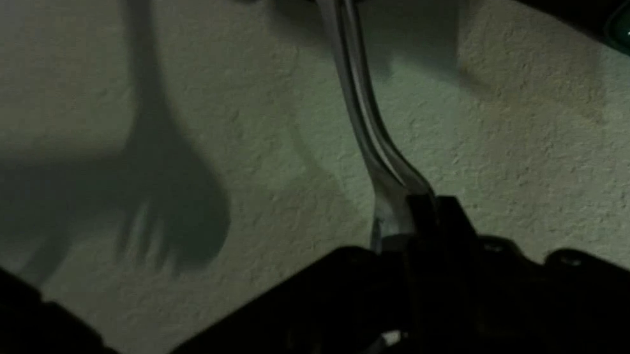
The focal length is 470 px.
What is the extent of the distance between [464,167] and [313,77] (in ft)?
0.341

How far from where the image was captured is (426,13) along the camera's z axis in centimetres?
32.1

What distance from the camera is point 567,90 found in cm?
31.6

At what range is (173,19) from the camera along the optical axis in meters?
0.278

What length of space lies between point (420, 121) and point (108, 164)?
17.2 centimetres

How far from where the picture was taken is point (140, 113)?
9.80 inches

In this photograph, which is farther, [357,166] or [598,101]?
[598,101]

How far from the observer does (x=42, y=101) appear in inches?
9.60

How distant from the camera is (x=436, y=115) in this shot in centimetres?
28.5

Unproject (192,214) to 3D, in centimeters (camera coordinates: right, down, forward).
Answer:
(-5.9, 1.8, 23.1)

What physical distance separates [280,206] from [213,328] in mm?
146

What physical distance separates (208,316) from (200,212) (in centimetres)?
4.9

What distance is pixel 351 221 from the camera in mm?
244

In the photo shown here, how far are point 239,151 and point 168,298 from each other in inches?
3.18

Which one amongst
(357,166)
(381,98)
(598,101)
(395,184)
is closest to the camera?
(395,184)

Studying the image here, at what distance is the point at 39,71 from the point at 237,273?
14.7 cm

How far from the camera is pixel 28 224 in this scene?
219mm

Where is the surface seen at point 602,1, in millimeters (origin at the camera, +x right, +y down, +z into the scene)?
(203, -124, 319)

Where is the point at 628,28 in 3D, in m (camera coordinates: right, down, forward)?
(0.225, -0.107, 0.322)

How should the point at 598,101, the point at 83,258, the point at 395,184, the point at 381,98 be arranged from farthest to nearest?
the point at 598,101, the point at 381,98, the point at 83,258, the point at 395,184

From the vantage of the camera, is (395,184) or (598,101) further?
(598,101)

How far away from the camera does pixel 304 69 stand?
0.280 m
